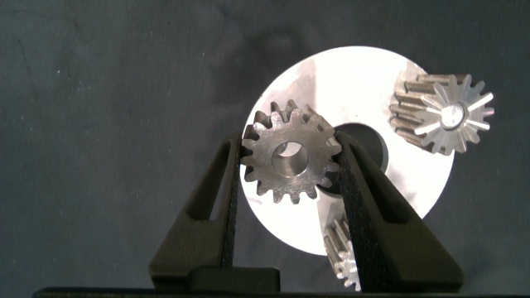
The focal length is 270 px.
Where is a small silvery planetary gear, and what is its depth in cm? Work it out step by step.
Position in the image: (440, 111)
Edge pixels: (442, 75), (442, 153)
Span in pixels = 153 − 75 = 78 px
Physical span ≈ 4.1 cm
Depth = focal length × physical span ÷ span in pixels = 270 × 4.1 ÷ 78 = 14.2 cm
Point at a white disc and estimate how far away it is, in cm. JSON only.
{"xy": [346, 79], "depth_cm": 15.5}
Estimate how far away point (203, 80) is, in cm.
15.7
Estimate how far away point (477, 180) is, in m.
0.186
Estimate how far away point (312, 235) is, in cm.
18.0
